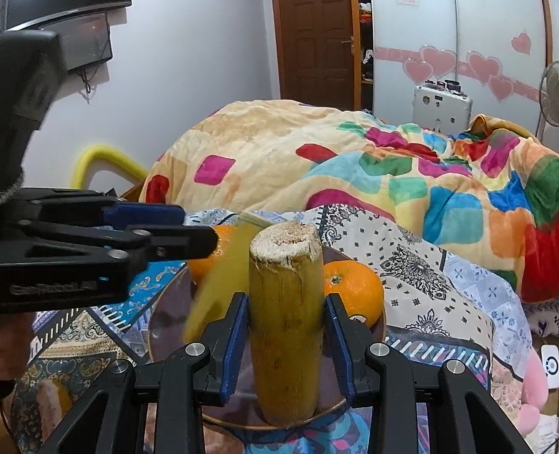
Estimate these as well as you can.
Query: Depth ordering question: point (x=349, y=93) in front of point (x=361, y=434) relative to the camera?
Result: no
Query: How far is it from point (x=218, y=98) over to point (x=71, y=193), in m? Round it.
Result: 2.0
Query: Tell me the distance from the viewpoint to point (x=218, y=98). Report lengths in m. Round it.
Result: 1.8
